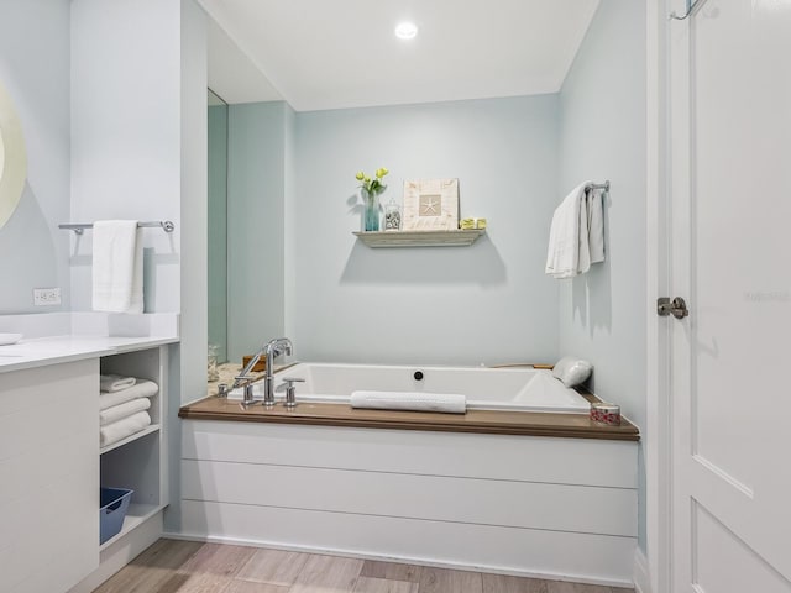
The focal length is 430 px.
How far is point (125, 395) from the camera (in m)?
1.708
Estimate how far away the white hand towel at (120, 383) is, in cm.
168.5
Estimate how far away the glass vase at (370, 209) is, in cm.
293.2
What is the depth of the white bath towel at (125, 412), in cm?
165.8
